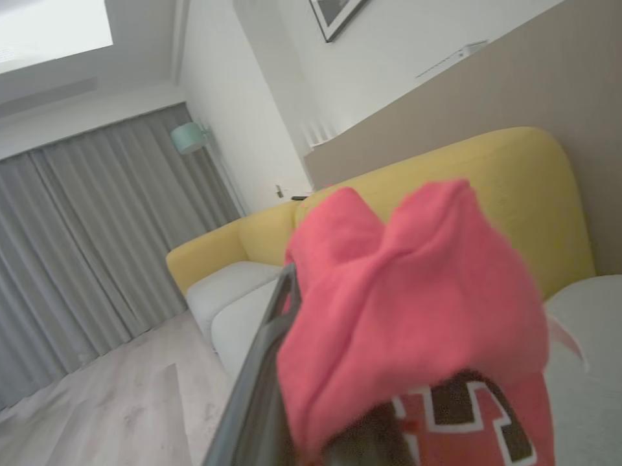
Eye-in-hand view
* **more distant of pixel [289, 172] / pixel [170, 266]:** pixel [170, 266]
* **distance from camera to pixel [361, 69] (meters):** 1.60
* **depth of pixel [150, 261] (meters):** 3.23
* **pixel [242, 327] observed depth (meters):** 1.16
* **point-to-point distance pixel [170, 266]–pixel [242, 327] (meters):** 1.89
